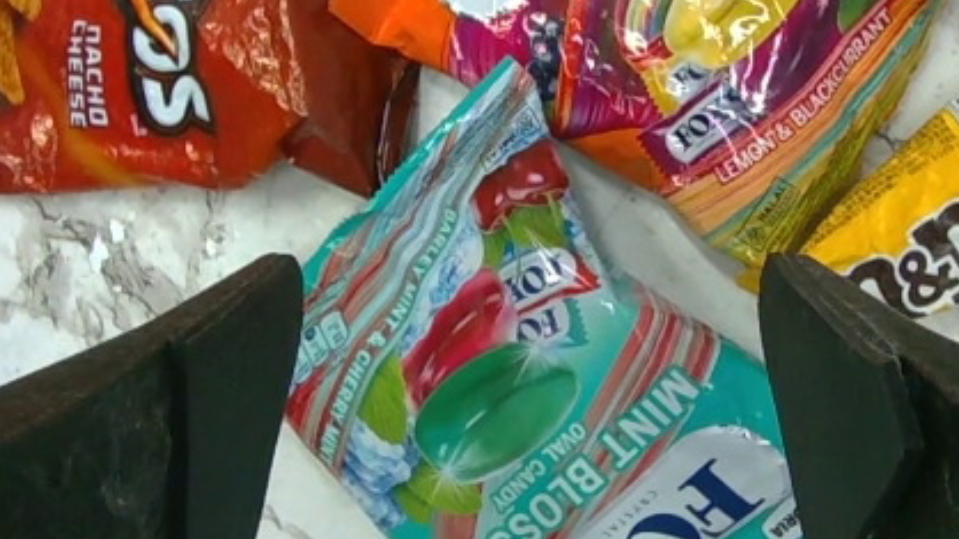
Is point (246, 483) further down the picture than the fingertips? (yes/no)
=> Yes.
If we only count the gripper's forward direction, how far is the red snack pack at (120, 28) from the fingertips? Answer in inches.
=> 5.6 in.
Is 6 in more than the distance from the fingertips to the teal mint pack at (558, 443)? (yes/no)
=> Yes.
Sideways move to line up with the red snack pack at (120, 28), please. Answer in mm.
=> Left by 139 mm.
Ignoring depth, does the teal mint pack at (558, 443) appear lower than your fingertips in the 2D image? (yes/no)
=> Yes.
